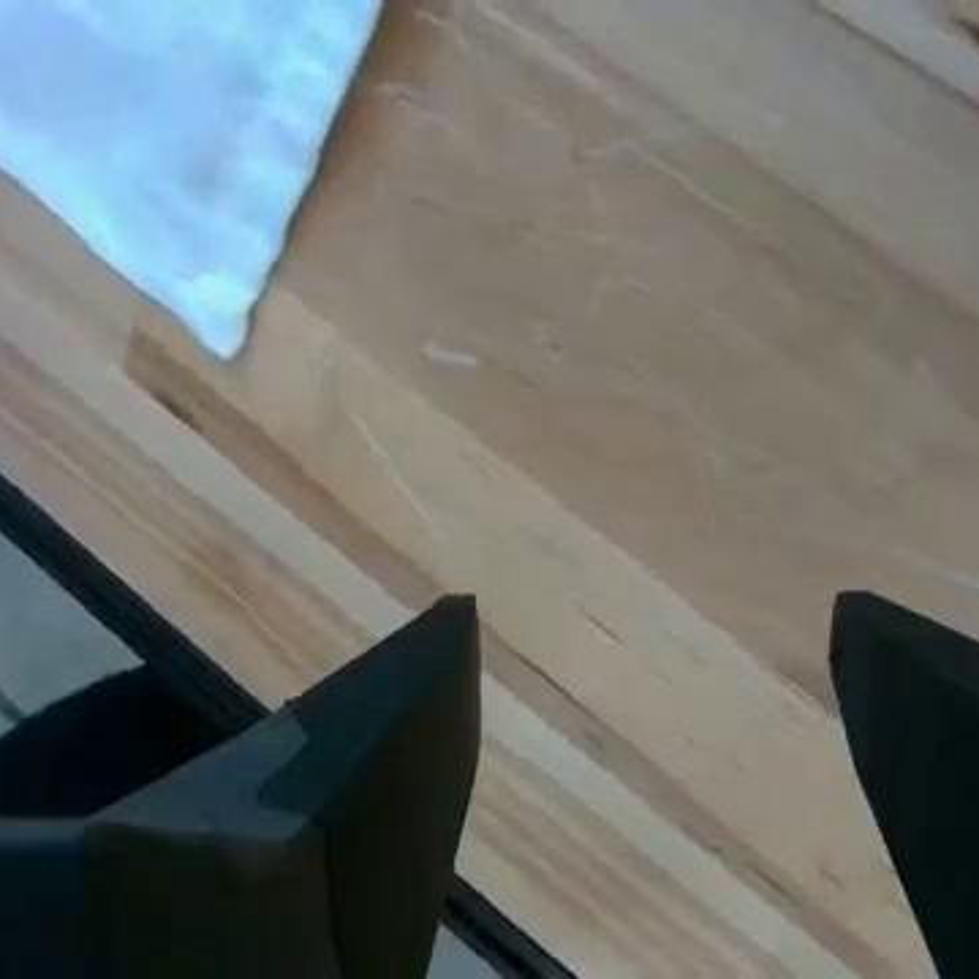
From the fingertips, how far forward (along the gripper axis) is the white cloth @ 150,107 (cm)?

approx. 8.2 cm

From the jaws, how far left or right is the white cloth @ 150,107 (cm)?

left by 9.5 cm

